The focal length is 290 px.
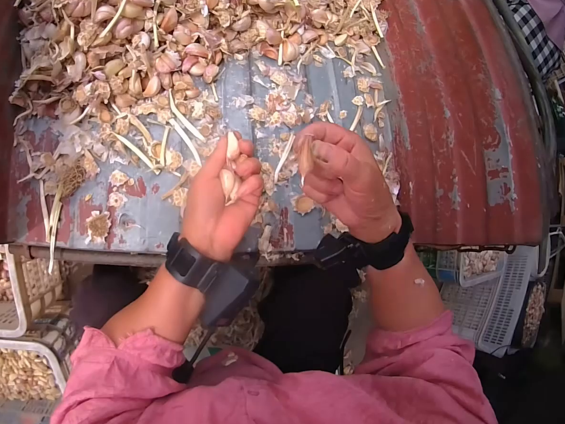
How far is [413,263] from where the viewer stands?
0.291m

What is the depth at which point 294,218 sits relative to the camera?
396 millimetres

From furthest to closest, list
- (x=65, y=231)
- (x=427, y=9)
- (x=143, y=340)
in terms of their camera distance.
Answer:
(x=427, y=9) > (x=65, y=231) > (x=143, y=340)

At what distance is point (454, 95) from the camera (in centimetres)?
34.4

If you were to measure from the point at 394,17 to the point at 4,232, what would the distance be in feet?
2.297

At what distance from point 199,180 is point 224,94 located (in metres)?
0.169

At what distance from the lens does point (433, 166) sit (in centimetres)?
39.4

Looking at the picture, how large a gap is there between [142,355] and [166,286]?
0.077 m

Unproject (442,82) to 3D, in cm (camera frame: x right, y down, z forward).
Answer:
(25.0, -17.8, 35.9)

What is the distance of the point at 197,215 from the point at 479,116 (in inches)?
14.34

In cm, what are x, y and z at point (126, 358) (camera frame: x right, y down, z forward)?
(-14.2, 14.9, 23.2)

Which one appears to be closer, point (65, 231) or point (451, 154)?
point (65, 231)

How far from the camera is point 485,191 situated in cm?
30.6

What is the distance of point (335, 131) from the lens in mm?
247

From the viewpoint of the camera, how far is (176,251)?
267 mm

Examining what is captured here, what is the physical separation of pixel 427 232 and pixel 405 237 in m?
0.146

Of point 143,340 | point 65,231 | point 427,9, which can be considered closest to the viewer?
point 143,340

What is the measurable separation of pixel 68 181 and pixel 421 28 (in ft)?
1.845

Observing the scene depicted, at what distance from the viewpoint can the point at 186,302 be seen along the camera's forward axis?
268 millimetres

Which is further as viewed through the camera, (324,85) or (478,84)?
(324,85)

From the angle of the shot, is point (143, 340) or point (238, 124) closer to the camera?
point (143, 340)

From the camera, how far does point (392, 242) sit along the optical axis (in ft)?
0.929

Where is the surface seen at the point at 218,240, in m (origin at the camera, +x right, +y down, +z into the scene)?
(-0.060, 0.027, 0.274)
